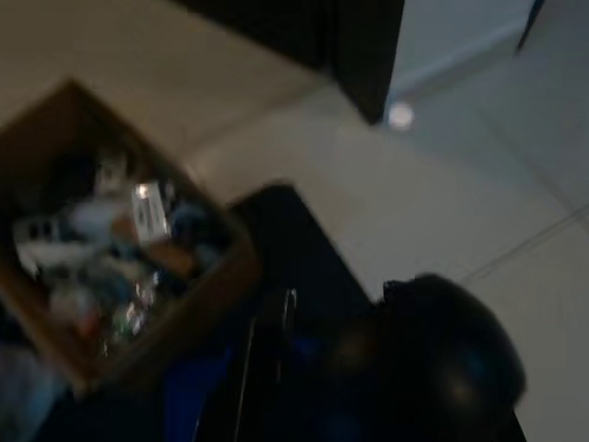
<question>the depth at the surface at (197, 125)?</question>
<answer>907 millimeters.</answer>
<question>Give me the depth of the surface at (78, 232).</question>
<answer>700 millimeters.</answer>
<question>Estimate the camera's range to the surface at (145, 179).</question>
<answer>809 millimeters.</answer>
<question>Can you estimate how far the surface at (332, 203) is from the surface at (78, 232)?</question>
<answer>411 millimeters.</answer>
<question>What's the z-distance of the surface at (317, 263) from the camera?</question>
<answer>784 millimeters.</answer>
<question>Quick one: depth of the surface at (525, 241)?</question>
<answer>783 millimeters.</answer>
